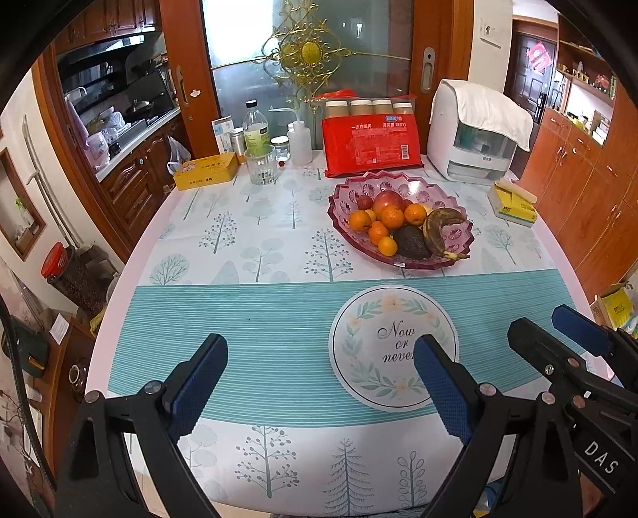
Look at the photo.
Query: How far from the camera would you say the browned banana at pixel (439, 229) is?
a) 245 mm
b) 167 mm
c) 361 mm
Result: c) 361 mm
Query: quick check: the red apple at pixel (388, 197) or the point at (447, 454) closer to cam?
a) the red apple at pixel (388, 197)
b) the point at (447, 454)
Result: b) the point at (447, 454)
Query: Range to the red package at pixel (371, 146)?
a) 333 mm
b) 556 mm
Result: b) 556 mm
